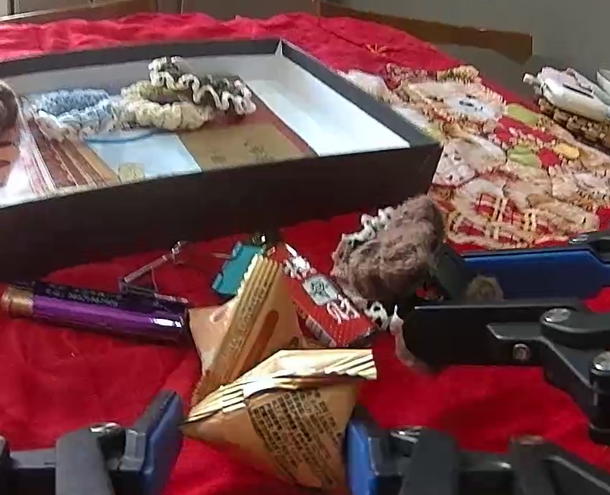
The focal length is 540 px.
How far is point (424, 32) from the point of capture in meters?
0.905

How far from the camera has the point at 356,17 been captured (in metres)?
0.868

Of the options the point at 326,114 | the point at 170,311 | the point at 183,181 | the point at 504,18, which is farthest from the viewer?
the point at 504,18

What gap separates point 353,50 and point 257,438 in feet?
1.787

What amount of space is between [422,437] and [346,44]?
59.7 centimetres

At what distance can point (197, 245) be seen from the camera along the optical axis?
0.889 ft

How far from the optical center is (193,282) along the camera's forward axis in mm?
250

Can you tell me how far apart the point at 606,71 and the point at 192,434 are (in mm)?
951

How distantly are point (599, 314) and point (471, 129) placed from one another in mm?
387

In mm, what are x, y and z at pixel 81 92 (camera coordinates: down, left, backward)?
(-113, 158, -354)

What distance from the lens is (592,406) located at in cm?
10.2

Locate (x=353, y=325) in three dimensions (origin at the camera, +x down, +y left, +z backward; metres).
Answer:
(0.034, -0.021, -0.233)

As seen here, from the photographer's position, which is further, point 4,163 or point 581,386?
point 4,163

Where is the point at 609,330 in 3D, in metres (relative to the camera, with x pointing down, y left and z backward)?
(0.019, -0.073, -0.114)

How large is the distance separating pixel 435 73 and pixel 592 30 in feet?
2.000

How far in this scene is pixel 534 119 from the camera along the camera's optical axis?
531mm

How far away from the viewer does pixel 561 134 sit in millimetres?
516

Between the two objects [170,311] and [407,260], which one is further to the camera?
[170,311]

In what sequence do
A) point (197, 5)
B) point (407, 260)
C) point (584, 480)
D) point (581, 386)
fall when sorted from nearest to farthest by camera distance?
point (584, 480), point (581, 386), point (407, 260), point (197, 5)

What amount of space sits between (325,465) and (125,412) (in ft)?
0.295

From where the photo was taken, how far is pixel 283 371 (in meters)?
0.137

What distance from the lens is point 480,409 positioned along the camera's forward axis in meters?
0.211

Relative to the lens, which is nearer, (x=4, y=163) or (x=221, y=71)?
(x=4, y=163)
